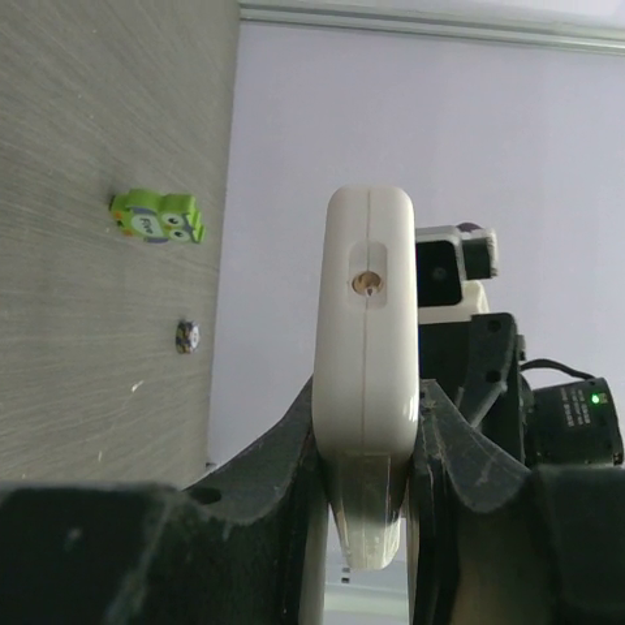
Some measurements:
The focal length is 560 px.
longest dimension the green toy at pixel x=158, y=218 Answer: approx. 7.2 cm
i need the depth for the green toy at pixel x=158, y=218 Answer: approx. 47.8 cm
